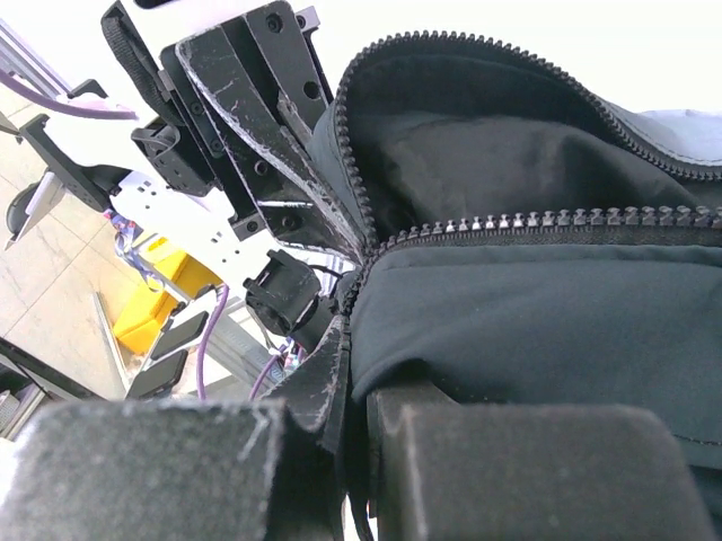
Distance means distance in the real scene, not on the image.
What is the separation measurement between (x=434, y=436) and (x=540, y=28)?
2.419 feet

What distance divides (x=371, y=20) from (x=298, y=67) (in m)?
0.520

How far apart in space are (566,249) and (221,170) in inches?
7.11

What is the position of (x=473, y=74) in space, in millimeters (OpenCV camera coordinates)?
(43, -77, 168)

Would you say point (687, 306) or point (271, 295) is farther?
point (271, 295)

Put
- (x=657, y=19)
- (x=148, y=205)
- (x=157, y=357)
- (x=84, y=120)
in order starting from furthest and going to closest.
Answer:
(x=157, y=357), (x=657, y=19), (x=148, y=205), (x=84, y=120)

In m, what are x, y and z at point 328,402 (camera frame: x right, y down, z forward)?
(-0.006, 0.023, 0.077)

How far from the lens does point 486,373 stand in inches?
3.33

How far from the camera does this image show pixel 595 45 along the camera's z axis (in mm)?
627

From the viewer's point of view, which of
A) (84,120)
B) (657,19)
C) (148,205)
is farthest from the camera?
(657,19)

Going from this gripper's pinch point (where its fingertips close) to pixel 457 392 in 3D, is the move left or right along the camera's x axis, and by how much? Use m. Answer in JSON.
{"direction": "right", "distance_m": 0.020}

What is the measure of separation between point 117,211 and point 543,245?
1.730 ft

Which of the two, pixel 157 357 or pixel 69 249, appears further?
pixel 69 249

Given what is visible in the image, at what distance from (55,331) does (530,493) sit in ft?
10.808

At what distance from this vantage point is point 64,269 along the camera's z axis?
9.237 feet

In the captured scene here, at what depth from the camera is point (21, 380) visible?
2551 mm

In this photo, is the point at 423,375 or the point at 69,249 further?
the point at 69,249

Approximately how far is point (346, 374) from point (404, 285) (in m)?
0.023

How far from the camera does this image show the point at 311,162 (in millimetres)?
175

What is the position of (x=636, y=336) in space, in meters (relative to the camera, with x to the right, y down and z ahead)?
(0.056, 0.013, 0.088)

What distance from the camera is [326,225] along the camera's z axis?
18.3cm

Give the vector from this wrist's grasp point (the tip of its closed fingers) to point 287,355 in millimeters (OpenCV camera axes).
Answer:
(-110, 103, 496)

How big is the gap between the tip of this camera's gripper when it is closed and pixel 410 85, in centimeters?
9.1

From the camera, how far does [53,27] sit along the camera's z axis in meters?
0.702

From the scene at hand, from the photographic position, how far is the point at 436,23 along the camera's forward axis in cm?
62.6

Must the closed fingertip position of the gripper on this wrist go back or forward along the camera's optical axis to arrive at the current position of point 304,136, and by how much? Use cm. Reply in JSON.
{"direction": "forward", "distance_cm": 3.8}

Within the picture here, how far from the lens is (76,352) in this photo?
9.007 ft
